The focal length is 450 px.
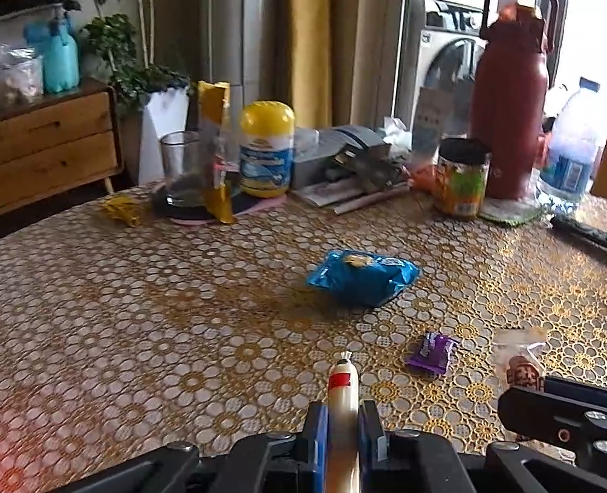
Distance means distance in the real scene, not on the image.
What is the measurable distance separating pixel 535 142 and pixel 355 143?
0.783ft

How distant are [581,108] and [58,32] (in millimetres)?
1520

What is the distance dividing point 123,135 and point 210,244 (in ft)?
4.159

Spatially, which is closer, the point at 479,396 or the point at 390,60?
the point at 479,396

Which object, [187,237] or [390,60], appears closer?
[187,237]

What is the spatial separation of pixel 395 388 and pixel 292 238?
0.212 m

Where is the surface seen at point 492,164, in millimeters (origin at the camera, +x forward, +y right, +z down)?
(543, 239, -110)

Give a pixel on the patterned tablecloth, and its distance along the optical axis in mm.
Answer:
(104, 325), 341 mm

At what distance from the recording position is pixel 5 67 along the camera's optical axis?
1.171 m

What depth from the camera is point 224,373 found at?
30.1 centimetres

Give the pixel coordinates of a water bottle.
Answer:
[570, 144]

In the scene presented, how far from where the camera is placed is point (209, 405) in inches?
10.86

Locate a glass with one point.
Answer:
(180, 165)

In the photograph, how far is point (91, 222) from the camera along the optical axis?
1.631ft

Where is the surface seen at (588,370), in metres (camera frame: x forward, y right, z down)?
(0.297, 0.223, 0.092)

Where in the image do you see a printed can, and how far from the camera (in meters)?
[462, 177], 0.477 meters

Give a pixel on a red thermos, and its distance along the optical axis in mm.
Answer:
[512, 102], 506 mm

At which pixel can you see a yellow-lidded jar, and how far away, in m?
[266, 150], 0.497 m

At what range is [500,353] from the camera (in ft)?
1.036

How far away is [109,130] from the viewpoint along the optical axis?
4.695 ft

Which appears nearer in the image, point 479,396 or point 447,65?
point 479,396

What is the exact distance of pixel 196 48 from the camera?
5.324 ft

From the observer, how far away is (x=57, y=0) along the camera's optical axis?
121.7cm
